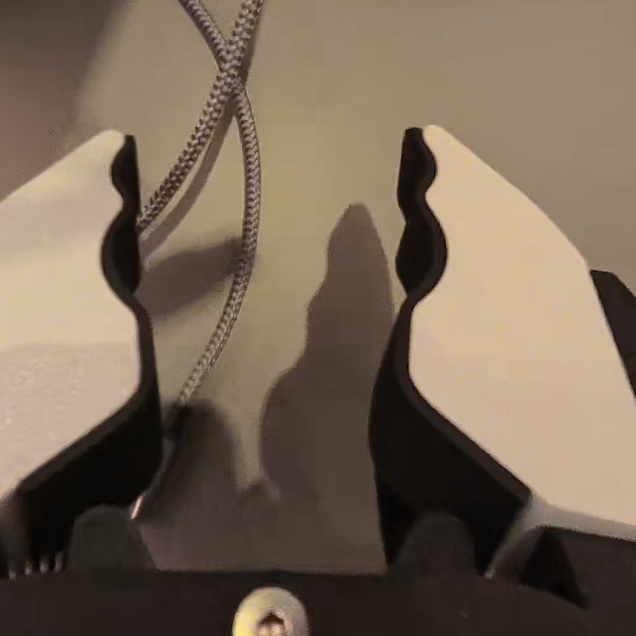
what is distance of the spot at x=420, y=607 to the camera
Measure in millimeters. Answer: 58
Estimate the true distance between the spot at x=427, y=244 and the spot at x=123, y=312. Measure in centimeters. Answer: 4.6
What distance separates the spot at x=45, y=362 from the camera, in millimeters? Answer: 77
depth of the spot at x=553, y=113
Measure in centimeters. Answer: 19.5
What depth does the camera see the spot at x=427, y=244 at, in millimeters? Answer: 99
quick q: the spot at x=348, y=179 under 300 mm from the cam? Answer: Yes
